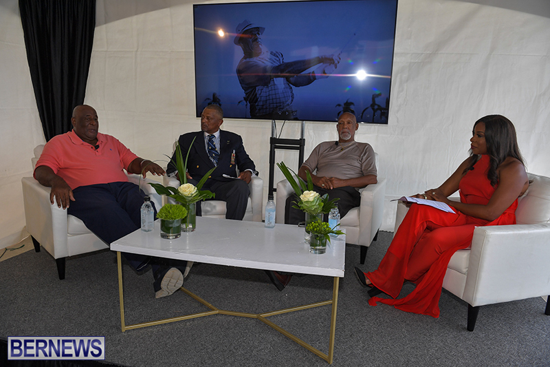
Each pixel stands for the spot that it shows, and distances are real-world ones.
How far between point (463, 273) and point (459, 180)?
755 millimetres

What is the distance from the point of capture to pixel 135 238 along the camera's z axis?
1.99 meters

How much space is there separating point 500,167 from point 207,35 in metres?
3.03

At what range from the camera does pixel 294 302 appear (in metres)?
2.30

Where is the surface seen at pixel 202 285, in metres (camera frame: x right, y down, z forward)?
(-0.49, 0.69, 2.49)

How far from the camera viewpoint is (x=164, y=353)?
1774 millimetres

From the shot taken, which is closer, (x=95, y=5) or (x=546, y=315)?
(x=546, y=315)

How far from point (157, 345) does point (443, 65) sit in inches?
135

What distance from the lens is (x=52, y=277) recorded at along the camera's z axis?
8.38ft

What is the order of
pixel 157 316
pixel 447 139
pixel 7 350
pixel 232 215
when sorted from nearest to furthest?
pixel 7 350 → pixel 157 316 → pixel 232 215 → pixel 447 139

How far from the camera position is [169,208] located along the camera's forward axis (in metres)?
1.96

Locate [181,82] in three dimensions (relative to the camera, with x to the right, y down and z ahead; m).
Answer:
(-1.03, -1.11, 4.09)

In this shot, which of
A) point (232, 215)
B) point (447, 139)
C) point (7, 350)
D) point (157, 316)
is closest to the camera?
point (7, 350)

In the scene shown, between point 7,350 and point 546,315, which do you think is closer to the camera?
point 7,350

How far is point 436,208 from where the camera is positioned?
2268 millimetres

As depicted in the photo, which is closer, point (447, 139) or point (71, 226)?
point (71, 226)

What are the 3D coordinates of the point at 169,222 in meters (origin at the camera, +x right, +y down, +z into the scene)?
(-0.56, 0.20, 1.96)

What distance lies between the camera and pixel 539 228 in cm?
199

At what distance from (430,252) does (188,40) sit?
324cm

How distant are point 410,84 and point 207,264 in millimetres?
2593

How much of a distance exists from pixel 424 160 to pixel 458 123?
471mm

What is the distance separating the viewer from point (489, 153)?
2.28 m

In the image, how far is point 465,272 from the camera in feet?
6.75
